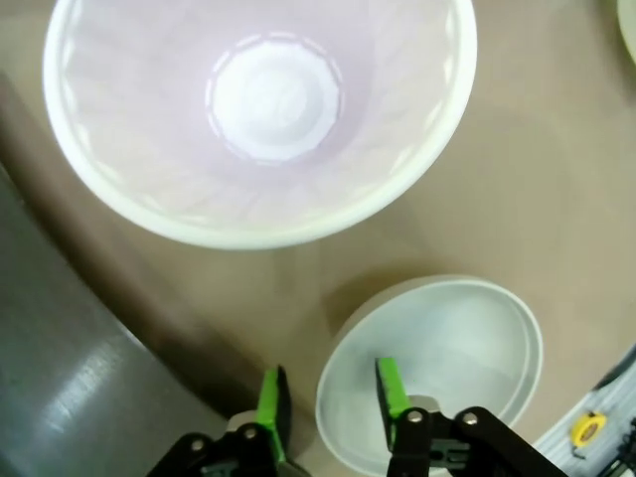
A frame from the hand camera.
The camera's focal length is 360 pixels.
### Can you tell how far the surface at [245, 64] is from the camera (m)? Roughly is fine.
0.14 m

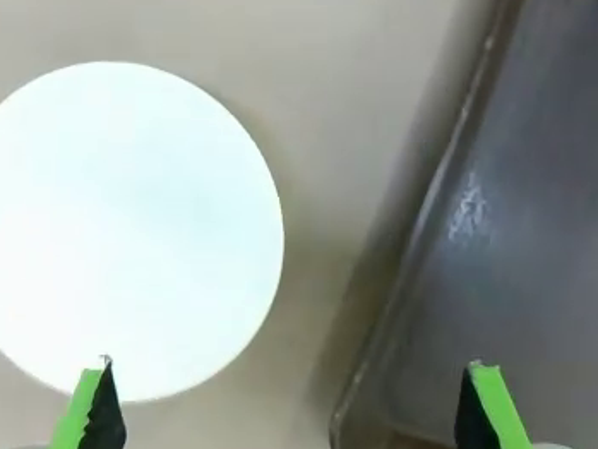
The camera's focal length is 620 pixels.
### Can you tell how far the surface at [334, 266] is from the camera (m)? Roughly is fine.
0.25 m

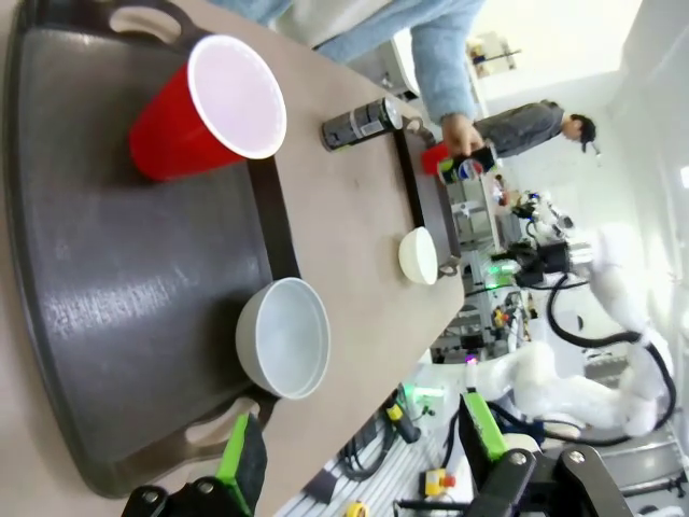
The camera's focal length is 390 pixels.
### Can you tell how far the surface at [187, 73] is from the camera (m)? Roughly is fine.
0.21 m

